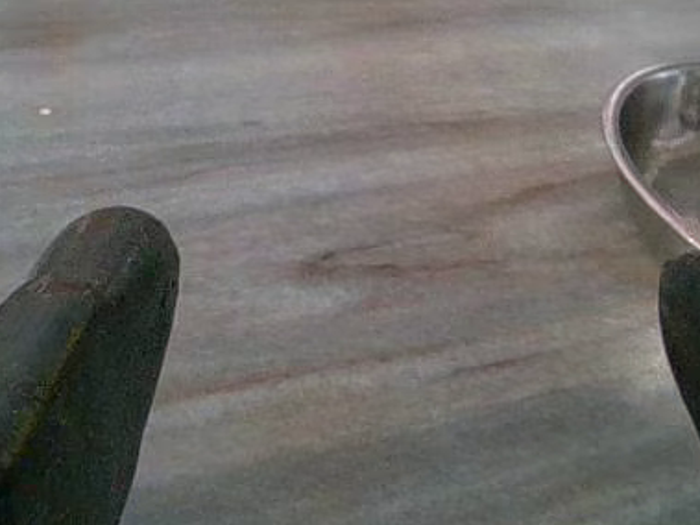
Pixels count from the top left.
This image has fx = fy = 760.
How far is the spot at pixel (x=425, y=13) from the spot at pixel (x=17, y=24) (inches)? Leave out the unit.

7.2

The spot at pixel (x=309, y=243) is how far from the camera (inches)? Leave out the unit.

8.6

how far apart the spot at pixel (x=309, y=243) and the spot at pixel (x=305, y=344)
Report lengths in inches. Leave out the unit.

1.5

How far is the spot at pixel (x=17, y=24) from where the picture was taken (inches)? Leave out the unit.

11.7

